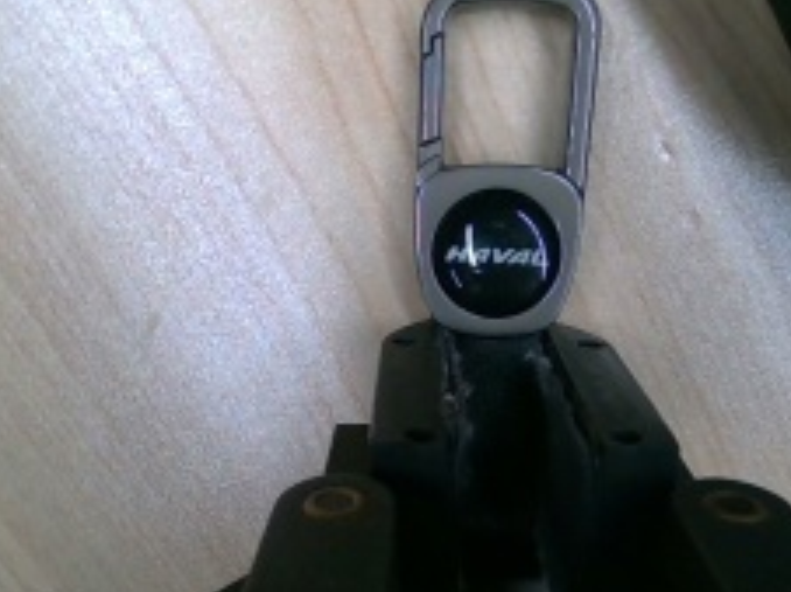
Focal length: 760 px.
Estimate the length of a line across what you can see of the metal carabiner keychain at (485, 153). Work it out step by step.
Real size ≈ 2.1 cm
Edges: (418, 151), (586, 156)
Size in pixels = √((586 - 418)² + (156 - 151)²) = 168 px
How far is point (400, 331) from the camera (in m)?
0.099
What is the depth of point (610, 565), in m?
0.074
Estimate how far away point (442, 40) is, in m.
0.093
